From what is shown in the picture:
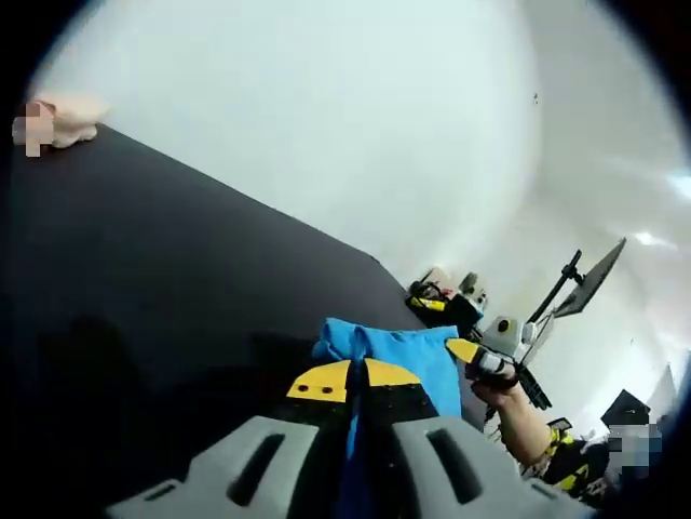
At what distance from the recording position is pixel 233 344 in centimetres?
16.5

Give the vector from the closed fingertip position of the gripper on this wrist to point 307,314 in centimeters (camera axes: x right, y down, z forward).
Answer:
(-5.3, 1.9, 16.0)

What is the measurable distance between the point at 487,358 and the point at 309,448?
299mm

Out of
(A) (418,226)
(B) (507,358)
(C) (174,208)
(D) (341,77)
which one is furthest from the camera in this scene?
(A) (418,226)

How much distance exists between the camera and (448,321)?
0.668 m

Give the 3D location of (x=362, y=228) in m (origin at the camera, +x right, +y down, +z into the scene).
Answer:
(0.042, -0.107, 0.783)

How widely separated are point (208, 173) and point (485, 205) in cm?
147.7

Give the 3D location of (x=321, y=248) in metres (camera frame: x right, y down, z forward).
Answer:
(-0.071, -0.029, 0.558)

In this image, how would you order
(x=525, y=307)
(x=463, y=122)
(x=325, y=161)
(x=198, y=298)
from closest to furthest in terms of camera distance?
1. (x=198, y=298)
2. (x=325, y=161)
3. (x=463, y=122)
4. (x=525, y=307)

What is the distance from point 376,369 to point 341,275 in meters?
0.402

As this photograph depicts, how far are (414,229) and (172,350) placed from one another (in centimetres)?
96.9

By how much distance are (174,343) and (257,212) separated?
14.57 inches

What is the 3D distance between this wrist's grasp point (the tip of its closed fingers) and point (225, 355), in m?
0.102

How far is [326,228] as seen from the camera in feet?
2.280

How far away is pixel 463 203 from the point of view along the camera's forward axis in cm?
108.4

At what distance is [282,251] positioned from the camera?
15.22 inches

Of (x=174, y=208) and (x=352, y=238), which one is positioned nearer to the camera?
(x=174, y=208)

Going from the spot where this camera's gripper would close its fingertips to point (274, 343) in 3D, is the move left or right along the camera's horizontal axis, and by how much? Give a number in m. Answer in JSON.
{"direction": "left", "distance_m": 0.070}

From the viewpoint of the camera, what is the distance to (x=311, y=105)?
417mm

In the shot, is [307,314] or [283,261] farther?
[283,261]

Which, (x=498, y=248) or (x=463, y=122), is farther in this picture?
(x=498, y=248)

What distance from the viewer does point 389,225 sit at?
2.806 feet

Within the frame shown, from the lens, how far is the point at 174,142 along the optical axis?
1.010 feet

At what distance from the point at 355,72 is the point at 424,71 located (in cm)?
23.7

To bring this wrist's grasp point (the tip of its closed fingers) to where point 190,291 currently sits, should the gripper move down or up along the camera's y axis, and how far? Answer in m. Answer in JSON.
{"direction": "up", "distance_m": 0.022}

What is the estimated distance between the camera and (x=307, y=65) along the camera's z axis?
344 mm

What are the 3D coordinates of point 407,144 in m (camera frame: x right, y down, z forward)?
(0.179, -0.359, 0.631)
